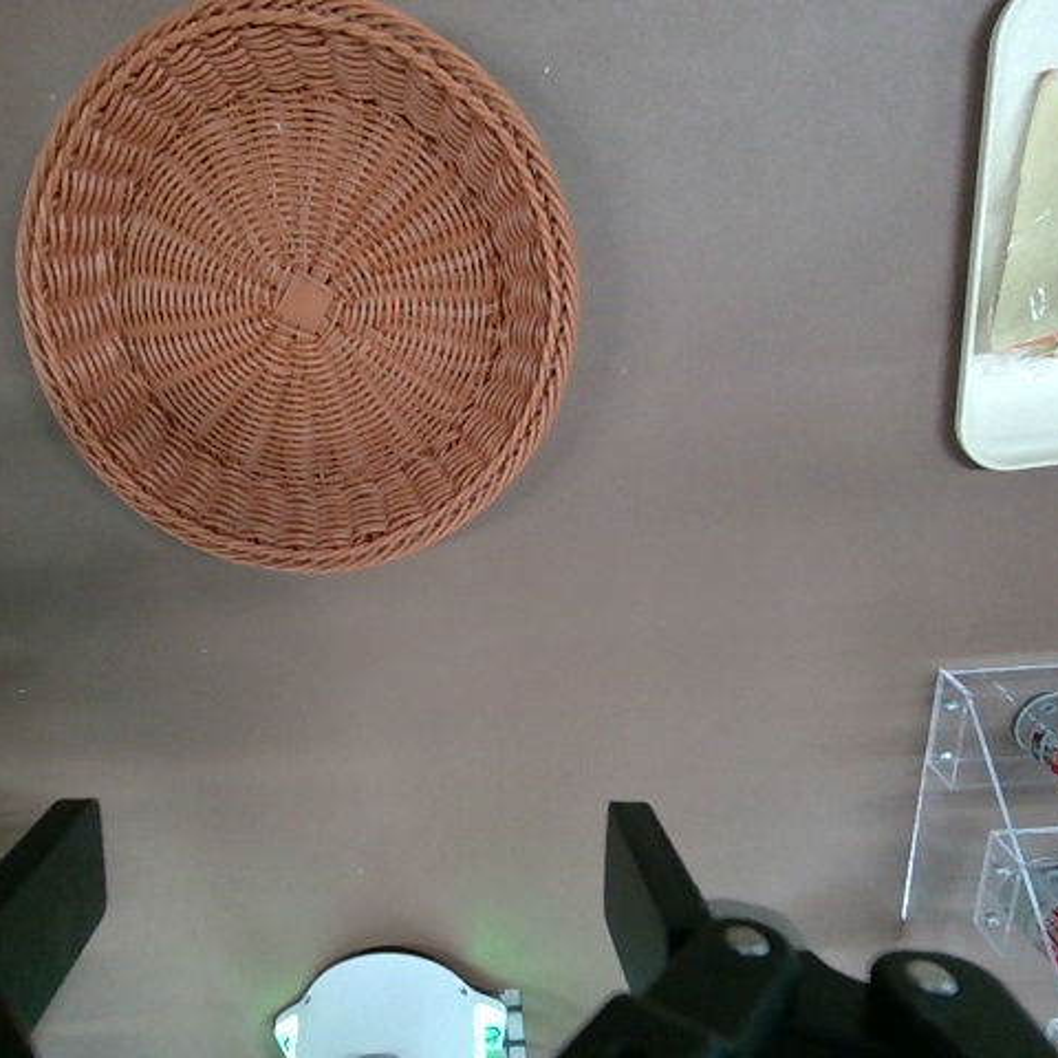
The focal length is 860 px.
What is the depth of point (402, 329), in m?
0.49
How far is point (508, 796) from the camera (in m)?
0.62
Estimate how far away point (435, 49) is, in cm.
39.9
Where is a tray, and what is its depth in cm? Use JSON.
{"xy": [1028, 408], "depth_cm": 50.6}
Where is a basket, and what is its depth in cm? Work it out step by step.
Position in the image: (298, 247)
Edge pixels: (18, 285), (576, 285)
Span in the image = 576 − 18 = 558 px
True span ≈ 29.0 cm
Distance = focal length × true span ÷ span in the image = 860 × 29.0 ÷ 558 = 44.7 cm
